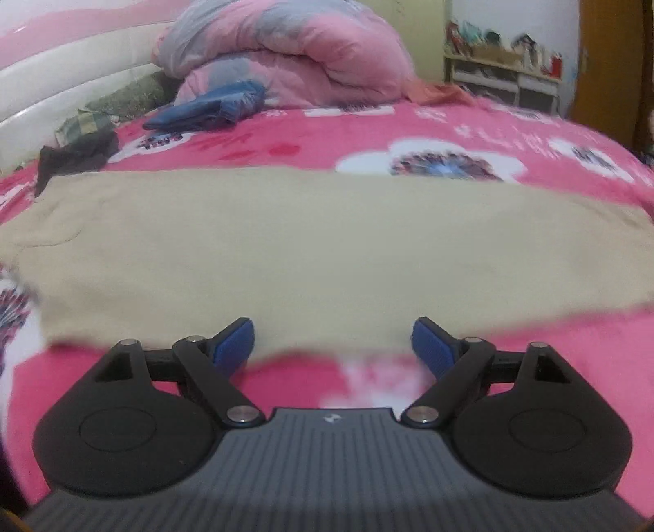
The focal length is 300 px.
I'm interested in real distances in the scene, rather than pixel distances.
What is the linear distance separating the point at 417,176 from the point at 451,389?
11.74 inches

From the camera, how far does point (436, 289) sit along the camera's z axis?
7.22 inches

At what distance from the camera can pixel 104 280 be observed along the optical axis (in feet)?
0.622

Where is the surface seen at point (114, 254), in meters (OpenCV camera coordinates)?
(-0.190, 0.001, 0.217)

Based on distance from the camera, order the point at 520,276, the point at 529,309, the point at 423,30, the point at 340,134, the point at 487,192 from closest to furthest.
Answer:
the point at 529,309, the point at 520,276, the point at 487,192, the point at 340,134, the point at 423,30

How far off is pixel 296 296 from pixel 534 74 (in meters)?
2.180

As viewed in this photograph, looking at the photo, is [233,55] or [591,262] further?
[233,55]

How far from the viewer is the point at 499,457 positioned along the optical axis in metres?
0.041

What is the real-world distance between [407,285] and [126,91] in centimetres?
117.0

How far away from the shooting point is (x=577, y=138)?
2.030 feet

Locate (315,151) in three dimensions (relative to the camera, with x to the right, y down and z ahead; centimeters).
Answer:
(-2.6, -15.3, 44.1)

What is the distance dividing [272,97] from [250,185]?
1.690 feet

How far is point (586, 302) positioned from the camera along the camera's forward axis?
16.3 centimetres

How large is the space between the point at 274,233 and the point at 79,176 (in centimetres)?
40.5

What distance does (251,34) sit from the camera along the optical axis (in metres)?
0.631

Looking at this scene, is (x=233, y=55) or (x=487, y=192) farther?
(x=233, y=55)

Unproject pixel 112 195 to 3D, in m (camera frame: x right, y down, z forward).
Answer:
(-0.286, -0.075, 0.315)

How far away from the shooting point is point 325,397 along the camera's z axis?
133 mm

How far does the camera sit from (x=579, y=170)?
0.405 meters

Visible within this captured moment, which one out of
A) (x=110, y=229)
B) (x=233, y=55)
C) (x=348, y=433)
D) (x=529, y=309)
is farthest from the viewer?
(x=233, y=55)

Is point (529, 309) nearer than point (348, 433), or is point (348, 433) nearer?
point (348, 433)

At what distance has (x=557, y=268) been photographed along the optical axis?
194mm

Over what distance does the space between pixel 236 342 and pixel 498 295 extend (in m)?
0.158
